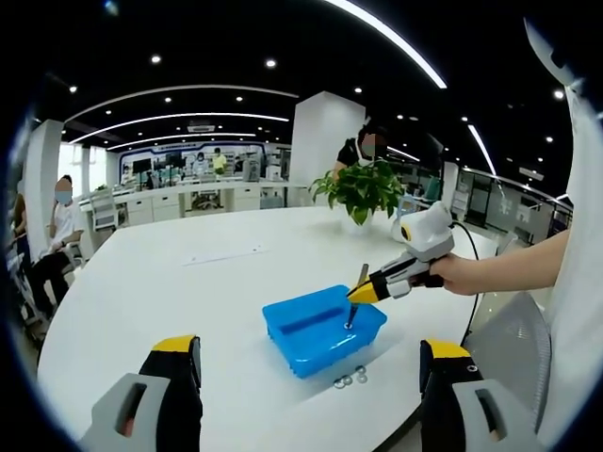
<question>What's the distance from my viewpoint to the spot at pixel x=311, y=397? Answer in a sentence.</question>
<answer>The distance from the camera to the spot at pixel x=311, y=397 is 20.1 cm.</answer>
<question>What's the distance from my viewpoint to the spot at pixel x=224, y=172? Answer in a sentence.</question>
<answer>The distance from the camera to the spot at pixel x=224, y=172 is 479.1 cm.</answer>
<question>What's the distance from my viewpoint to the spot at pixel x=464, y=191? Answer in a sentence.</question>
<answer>The distance from the camera to the spot at pixel x=464, y=191 is 447.7 cm.</answer>
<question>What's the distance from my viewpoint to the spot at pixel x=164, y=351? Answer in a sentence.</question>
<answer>The distance from the camera to the spot at pixel x=164, y=351 is 6.7 cm.</answer>
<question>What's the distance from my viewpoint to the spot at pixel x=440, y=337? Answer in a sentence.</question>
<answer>The distance from the camera to the spot at pixel x=440, y=337 is 30.1 cm.</answer>
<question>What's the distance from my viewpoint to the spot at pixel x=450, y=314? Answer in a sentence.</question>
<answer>The distance from the camera to the spot at pixel x=450, y=314 is 36.3 cm.</answer>
